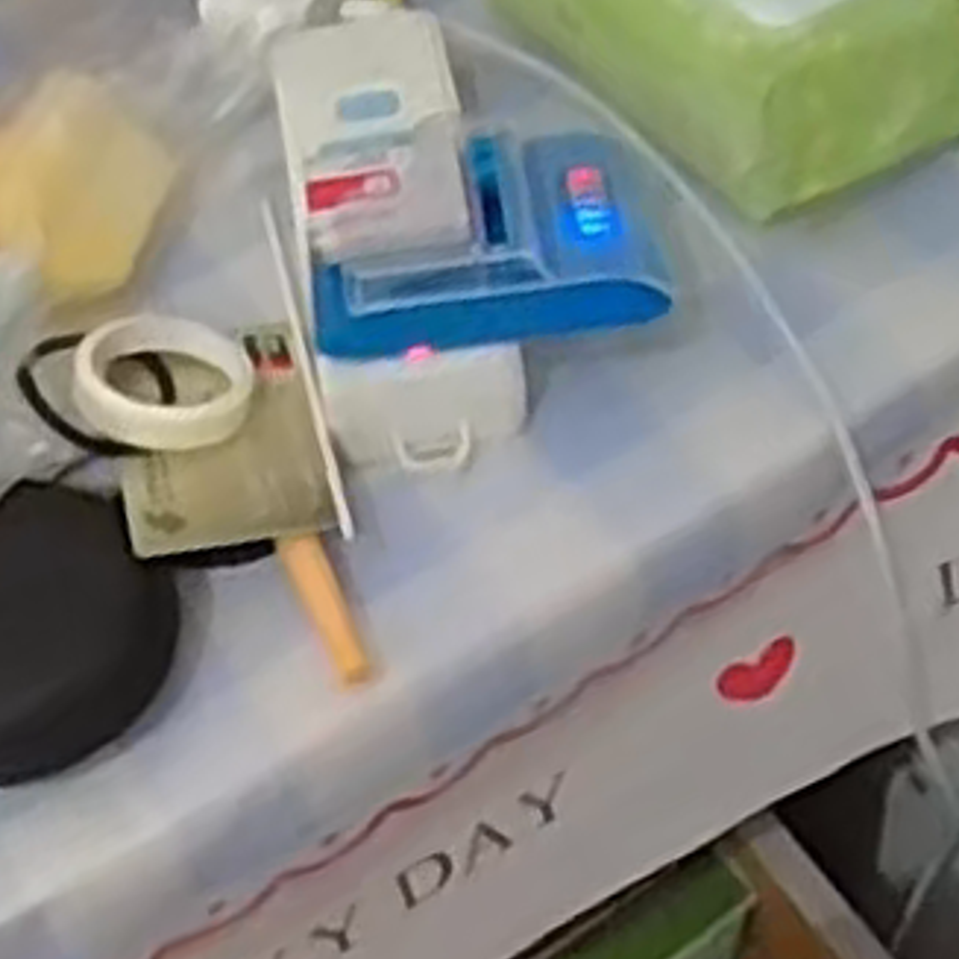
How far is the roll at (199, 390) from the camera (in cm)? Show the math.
Endpoints: (71, 382), (257, 382)
Physical size ≈ 4.8 cm
Size in the image = 257 - 71 = 186 px
Focal length ≈ 1830 px
Depth = focal length · physical size / size in the image = 1830 · 4.8 / 186 = 47.2 cm
